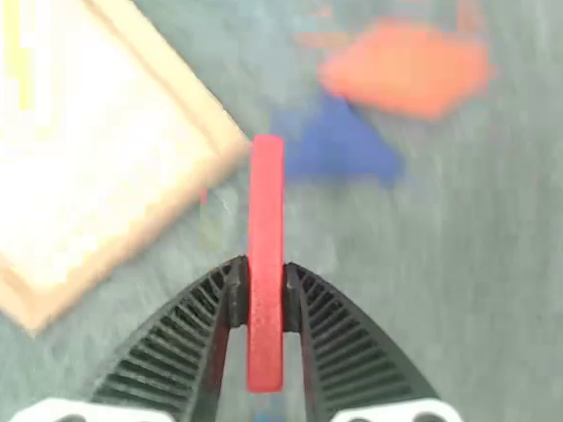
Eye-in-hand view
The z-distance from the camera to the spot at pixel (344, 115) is 18.6 centimeters.
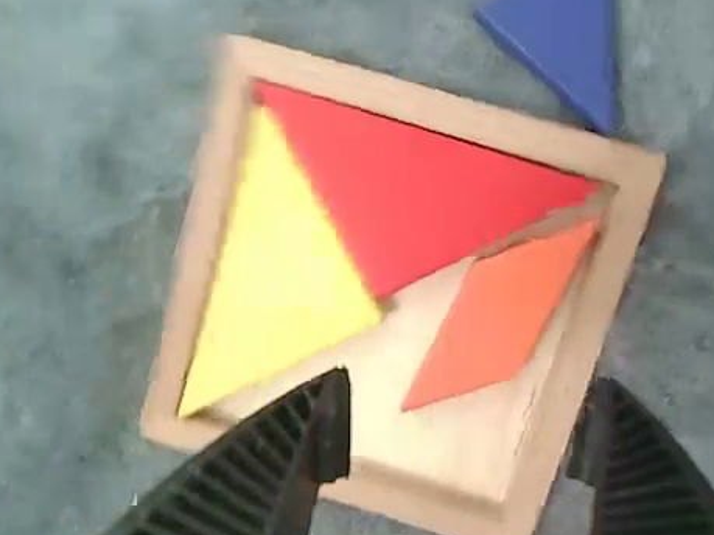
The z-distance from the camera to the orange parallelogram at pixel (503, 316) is 19.1 centimeters.
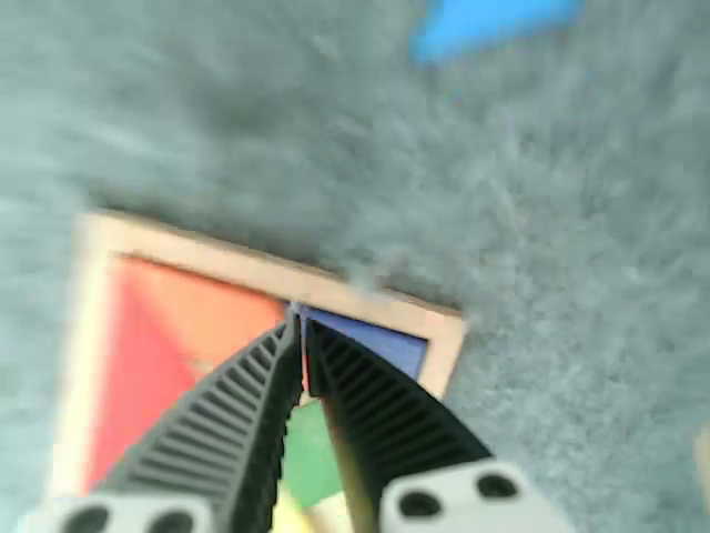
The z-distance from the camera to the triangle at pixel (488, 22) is 13.5 centimeters.
